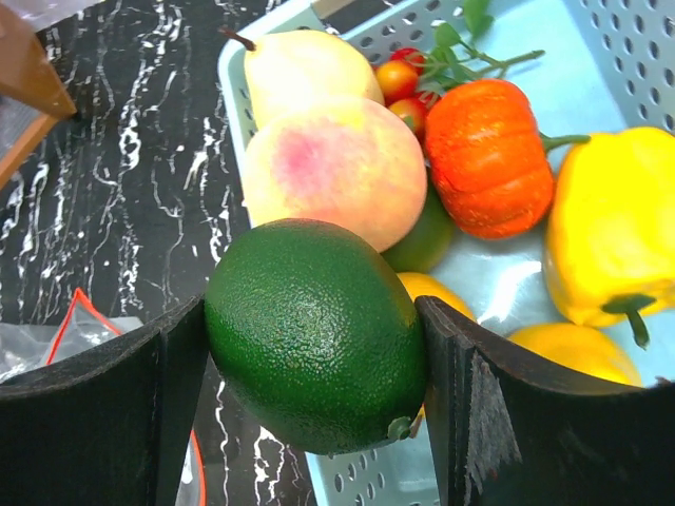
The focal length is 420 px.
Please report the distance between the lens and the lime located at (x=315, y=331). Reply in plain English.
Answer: The depth is 10.6 cm.
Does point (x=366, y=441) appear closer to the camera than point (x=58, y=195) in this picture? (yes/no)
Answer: yes
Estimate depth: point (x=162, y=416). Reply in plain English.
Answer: 9.9 cm or so.
